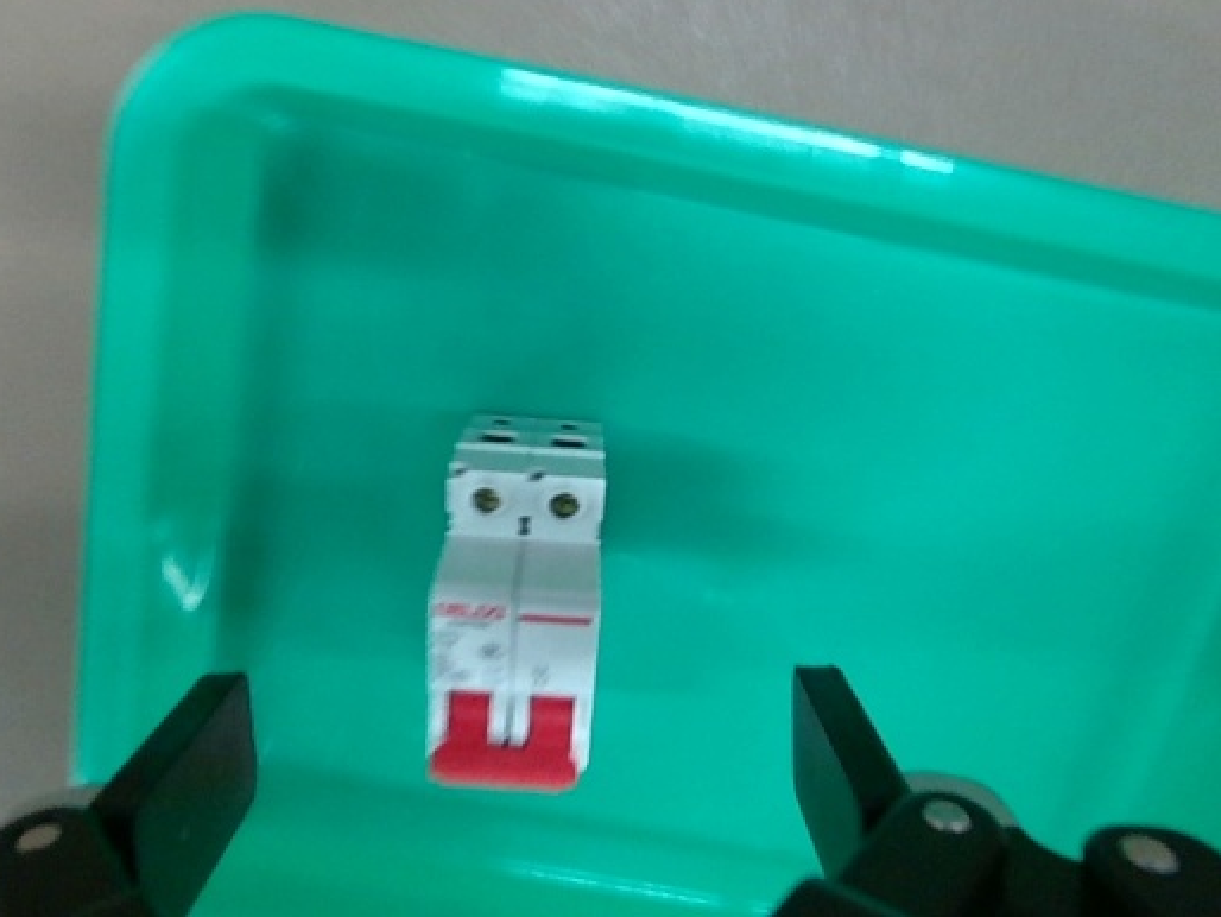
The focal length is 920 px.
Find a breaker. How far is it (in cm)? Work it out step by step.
Pixel: (516, 578)
Opposite edges: (505, 788), (525, 418)
Apparent size = sqrt((525 - 505)^2 + (788 - 418)^2) = 371 px
Real size: about 8.7 cm
Depth = focal length * real size / apparent size = 920 * 8.7 / 371 = 21.6 cm
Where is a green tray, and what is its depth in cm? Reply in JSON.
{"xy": [975, 435], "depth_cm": 24.7}
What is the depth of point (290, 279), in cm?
23.8
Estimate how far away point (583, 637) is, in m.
0.193
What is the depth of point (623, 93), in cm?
19.6
